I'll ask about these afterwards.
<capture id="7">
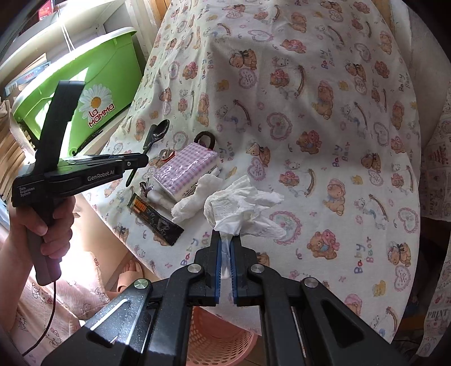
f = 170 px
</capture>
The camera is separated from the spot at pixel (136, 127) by 30.2 centimetres.
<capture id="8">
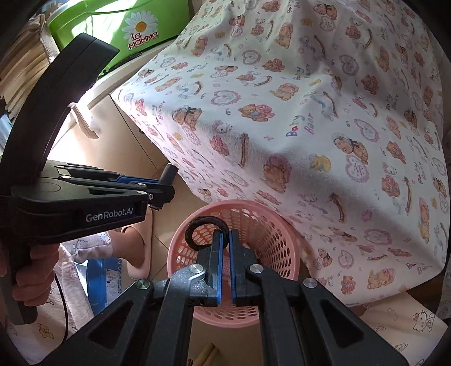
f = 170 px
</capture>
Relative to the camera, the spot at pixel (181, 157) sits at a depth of 30.7 centimetres.
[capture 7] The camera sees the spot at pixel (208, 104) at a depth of 21.2 centimetres.
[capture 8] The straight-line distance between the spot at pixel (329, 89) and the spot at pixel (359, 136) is 7.2 centimetres.
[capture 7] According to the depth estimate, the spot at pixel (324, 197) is 16.8 centimetres from the camera.
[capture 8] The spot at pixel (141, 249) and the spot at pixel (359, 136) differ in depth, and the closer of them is the spot at pixel (359, 136).
